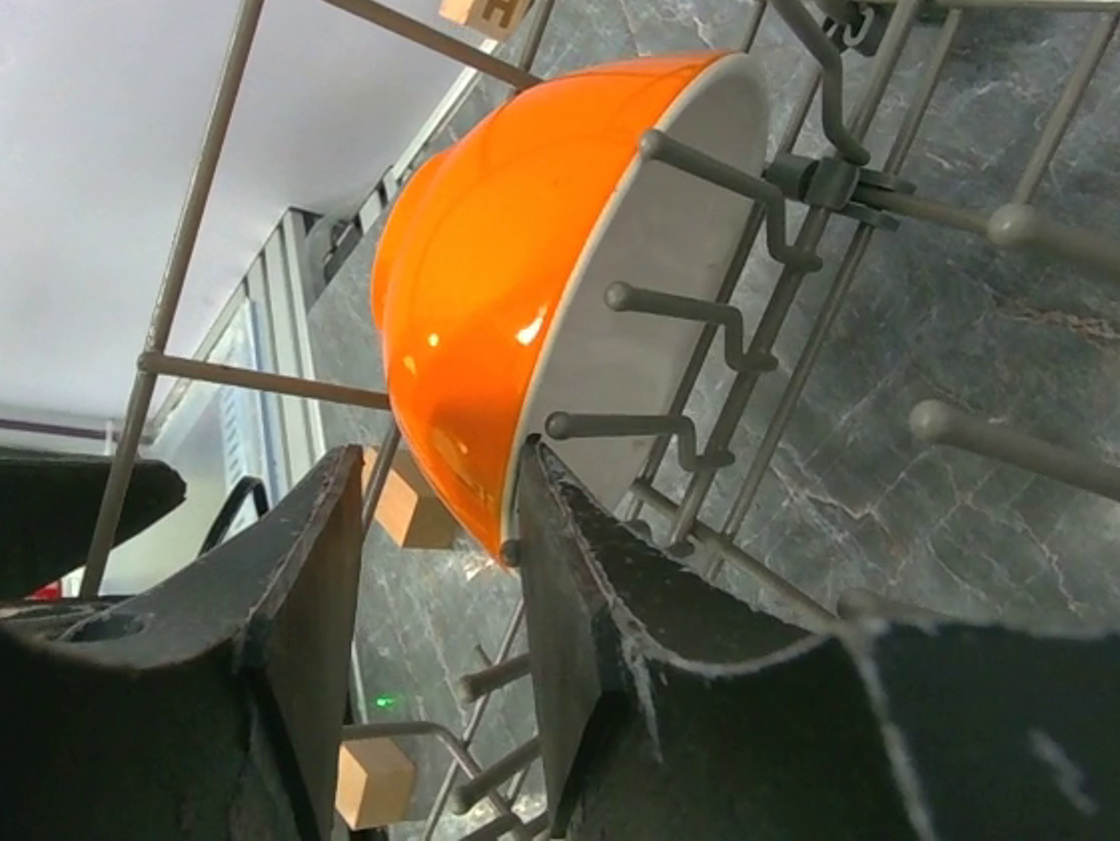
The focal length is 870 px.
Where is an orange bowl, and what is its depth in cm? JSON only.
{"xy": [536, 216], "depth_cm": 14.2}
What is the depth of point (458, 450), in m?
0.151
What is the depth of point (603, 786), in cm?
7.0
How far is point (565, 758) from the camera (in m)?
0.084
